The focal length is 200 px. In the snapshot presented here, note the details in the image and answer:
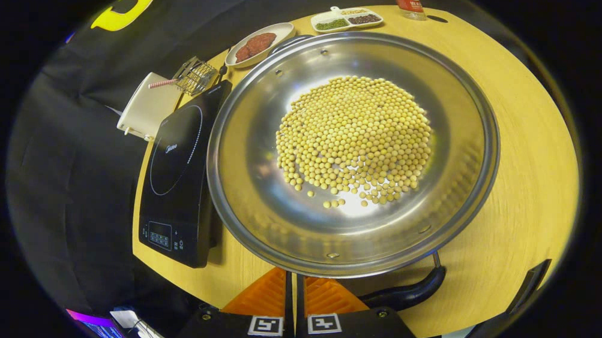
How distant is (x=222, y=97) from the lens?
11.13 inches

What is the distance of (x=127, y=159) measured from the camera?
2.341ft

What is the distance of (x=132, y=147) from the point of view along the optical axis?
0.685 metres

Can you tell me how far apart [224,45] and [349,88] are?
62.2 centimetres

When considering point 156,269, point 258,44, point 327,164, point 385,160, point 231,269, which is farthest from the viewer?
point 258,44

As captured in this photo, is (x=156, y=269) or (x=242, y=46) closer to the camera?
(x=156, y=269)

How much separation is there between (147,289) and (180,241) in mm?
844

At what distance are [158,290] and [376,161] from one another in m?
1.111

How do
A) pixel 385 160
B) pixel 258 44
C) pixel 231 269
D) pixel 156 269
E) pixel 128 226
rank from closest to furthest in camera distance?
1. pixel 385 160
2. pixel 231 269
3. pixel 156 269
4. pixel 258 44
5. pixel 128 226

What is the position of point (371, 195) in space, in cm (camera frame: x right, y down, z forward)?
(6.2, 2.5, 16.1)

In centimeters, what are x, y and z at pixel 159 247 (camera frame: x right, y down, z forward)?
(-23.7, 14.5, 23.1)

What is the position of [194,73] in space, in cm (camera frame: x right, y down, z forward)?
(-28.1, -30.7, 40.7)

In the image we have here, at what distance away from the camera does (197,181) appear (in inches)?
9.09

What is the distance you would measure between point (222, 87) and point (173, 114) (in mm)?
171

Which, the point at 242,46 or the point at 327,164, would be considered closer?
the point at 327,164

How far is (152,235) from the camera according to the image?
0.824 feet

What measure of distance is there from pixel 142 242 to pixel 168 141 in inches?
9.78

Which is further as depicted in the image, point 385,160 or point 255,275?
point 255,275

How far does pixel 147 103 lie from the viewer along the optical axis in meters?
0.392

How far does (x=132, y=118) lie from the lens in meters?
0.349

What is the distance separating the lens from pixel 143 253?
0.349 metres

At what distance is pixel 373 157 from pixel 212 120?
0.237m

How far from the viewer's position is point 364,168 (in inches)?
6.73
